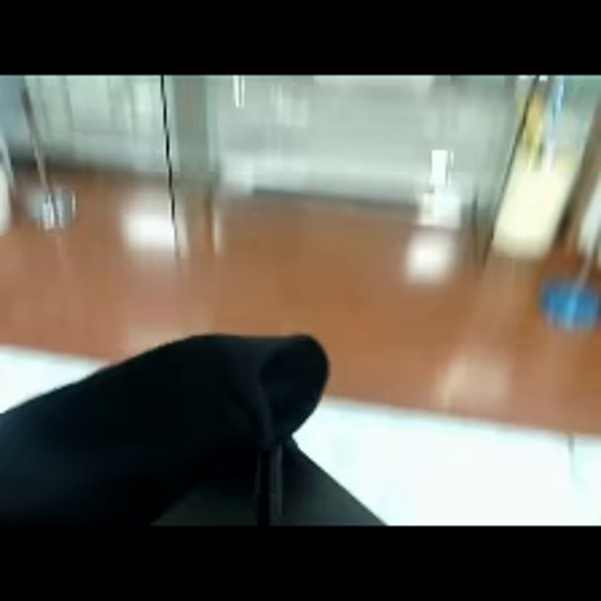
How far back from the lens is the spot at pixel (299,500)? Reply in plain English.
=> The range from the camera to the spot at pixel (299,500) is 14.6cm.
